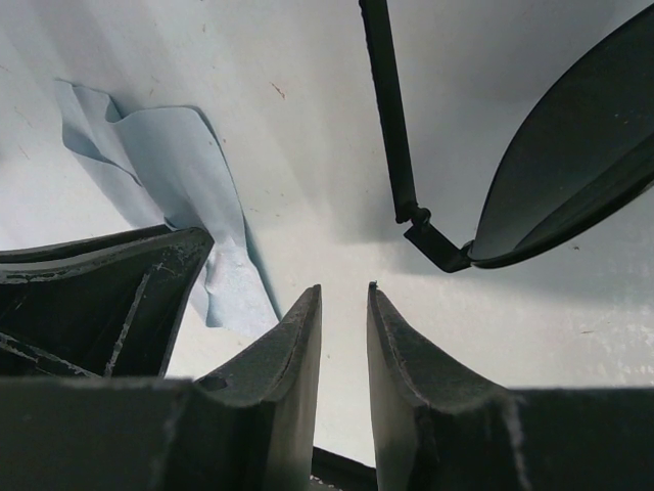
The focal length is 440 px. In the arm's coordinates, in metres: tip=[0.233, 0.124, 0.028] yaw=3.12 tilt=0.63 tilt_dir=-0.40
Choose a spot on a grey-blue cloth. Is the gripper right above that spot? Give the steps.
Grey-blue cloth: pixel (150, 155)
Going straight down, the gripper lands at: (372, 265)
Error right in the picture ≈ -0.120 m
Error up in the picture ≈ 0.010 m
Picture right, in the arm's axes = (cos(yaw), sin(yaw)) = (cos(3.12), sin(3.12)) = (-1.000, 0.022)
Picture up, in the arm's axes = (-sin(yaw), cos(yaw)) = (-0.022, -1.000)
Move = error right × picture right + error up × picture up = -0.120 × (-1.000, 0.022) + 0.010 × (-0.022, -1.000) = (0.120, -0.013) m
Goal = tip + move = (0.233, 0.124) + (0.120, -0.013) = (0.353, 0.111) m
Length of the move = √(0.120² + (-0.013)²) = 0.121 m
Lined up (within 0.02 m)? 0.121 ≥ 0.02, so no
